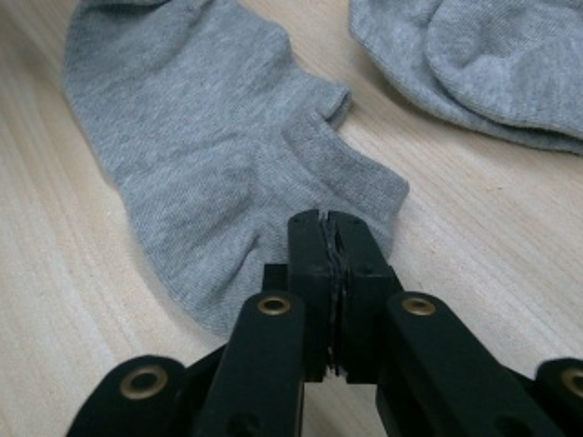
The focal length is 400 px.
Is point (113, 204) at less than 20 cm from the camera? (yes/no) Yes.
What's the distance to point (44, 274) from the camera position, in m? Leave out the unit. 0.120
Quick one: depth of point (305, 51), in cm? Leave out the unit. 15.2
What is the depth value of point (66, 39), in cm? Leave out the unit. 14.7
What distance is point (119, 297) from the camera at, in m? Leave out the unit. 0.116
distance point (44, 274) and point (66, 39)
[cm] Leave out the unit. 8.9
